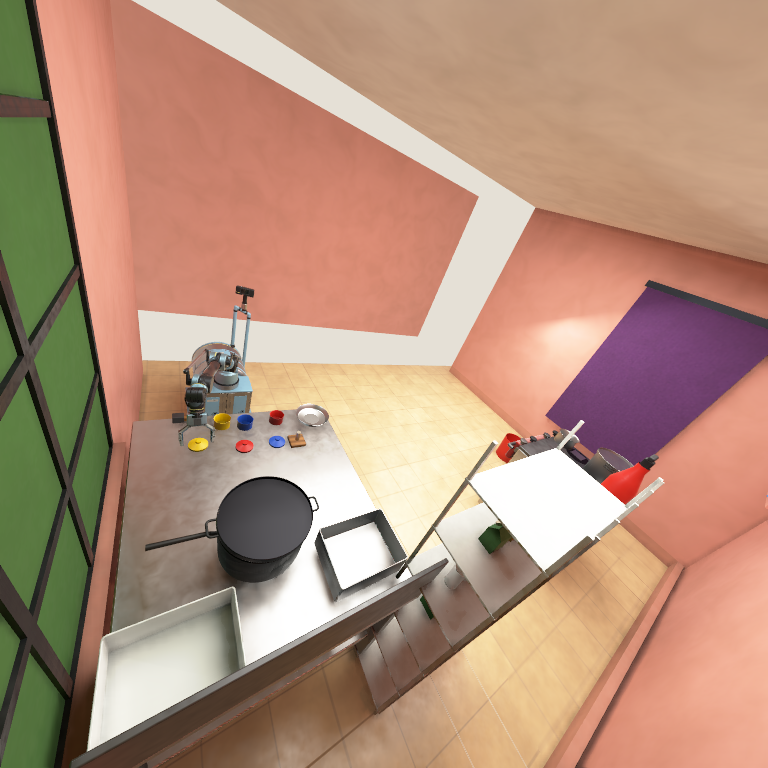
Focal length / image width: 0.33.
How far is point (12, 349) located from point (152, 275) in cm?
425.5

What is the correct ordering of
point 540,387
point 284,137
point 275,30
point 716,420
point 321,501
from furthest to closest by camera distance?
point 540,387 → point 284,137 → point 716,420 → point 275,30 → point 321,501

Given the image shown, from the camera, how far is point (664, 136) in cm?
148.9

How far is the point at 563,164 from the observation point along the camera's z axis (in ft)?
7.821

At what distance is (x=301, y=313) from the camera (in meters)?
5.290

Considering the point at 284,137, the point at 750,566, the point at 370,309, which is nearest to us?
the point at 750,566

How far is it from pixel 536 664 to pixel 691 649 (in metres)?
0.946

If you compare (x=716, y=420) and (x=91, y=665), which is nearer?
(x=91, y=665)

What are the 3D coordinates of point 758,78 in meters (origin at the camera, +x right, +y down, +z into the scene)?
(1.254, -1.023, 0.979)

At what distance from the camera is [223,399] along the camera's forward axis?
2480mm

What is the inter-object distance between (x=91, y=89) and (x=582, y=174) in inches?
125.47

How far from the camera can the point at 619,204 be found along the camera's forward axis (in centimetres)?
280.0

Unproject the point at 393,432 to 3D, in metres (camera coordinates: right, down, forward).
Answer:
(0.121, 0.620, 3.736)

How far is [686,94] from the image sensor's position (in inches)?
45.95

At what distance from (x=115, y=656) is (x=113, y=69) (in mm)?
3143

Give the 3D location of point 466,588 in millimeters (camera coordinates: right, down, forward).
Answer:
(381, 945, 1351)

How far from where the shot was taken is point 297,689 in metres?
1.601

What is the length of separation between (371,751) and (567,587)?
2.137 metres

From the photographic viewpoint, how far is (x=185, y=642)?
1.005 metres

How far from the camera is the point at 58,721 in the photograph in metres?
0.803

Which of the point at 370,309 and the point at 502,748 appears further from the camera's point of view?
the point at 370,309

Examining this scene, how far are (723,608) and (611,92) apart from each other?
320.5cm
